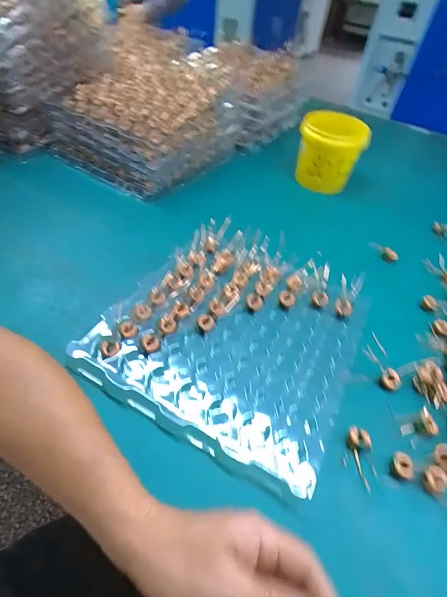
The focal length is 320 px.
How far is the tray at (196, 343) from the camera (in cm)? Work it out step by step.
Edge pixels: (67, 344), (317, 482)
Actual span ≈ 36.6 cm
Apparent span = sqrt((317 - 67)^2 + (482 - 344)^2) = 286 px
Depth = focal length * actual span / apparent span = 320 * 36.6 / 286 = 41.0 cm
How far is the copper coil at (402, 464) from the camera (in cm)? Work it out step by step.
Edge pixels: (402, 452), (402, 480)
Actual span ≈ 2.8 cm
Apparent span = 480 - 452 = 28 px
Depth = focal length * actual span / apparent span = 320 * 2.8 / 28 = 32.0 cm
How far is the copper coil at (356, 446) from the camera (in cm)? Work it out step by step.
Edge pixels: (367, 431), (367, 491)
Actual span ≈ 5.9 cm
Apparent span = 491 - 431 = 60 px
Depth = focal length * actual span / apparent span = 320 * 5.9 / 60 = 31.5 cm
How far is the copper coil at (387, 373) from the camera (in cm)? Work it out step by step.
Edge pixels: (372, 334), (400, 386)
Actual span ≈ 7.3 cm
Apparent span = sqrt((400 - 372)^2 + (386 - 334)^2) = 59 px
Depth = focal length * actual span / apparent span = 320 * 7.3 / 59 = 39.6 cm
